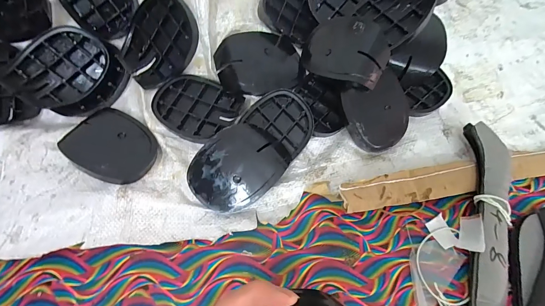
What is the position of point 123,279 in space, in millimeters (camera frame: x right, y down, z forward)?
(-158, 135, 291)

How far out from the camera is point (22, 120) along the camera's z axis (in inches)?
14.88

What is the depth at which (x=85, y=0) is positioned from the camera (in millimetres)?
385

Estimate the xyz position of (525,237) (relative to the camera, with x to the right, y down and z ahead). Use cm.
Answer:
(29.3, 9.7, 31.6)

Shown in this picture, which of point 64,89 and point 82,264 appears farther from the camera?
point 64,89

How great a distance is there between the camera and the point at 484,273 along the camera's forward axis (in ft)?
0.960

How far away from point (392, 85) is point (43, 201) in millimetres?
458

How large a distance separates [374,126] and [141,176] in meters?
0.310

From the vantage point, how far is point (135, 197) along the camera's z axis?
322mm

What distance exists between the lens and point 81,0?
0.386 meters

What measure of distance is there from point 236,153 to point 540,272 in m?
0.358

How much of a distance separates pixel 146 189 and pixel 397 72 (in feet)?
1.213

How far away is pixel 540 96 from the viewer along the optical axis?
41.0cm

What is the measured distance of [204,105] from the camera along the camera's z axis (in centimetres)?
38.7

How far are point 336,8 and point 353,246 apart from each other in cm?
33.8

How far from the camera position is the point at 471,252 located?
30.4 cm

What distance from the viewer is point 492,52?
1.350 feet

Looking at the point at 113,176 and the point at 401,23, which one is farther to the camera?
the point at 401,23

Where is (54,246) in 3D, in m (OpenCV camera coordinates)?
(-0.236, 0.102, 0.297)

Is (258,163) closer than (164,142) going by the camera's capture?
Yes

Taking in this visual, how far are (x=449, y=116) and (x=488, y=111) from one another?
6.4 cm
